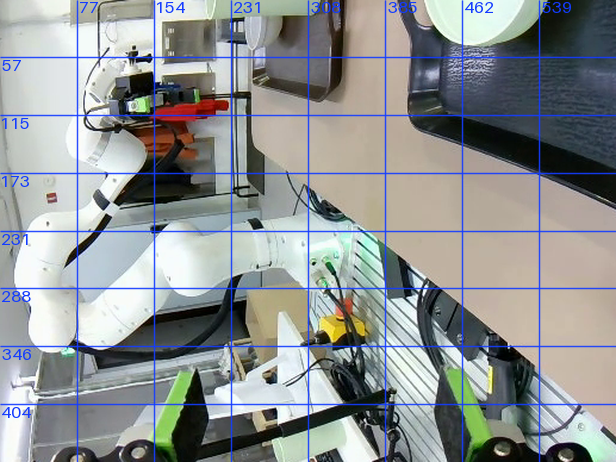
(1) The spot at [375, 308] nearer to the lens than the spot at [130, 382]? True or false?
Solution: True.
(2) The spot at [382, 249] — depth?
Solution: 0.78 m.
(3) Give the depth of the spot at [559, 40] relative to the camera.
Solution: 0.25 m.
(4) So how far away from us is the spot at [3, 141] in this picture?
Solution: 3.69 m.
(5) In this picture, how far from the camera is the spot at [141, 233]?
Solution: 4.21 m.
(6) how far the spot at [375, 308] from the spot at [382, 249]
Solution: 0.14 m.
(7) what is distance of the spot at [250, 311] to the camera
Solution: 3.14 m.
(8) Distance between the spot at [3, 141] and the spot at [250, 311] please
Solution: 3.24 m.
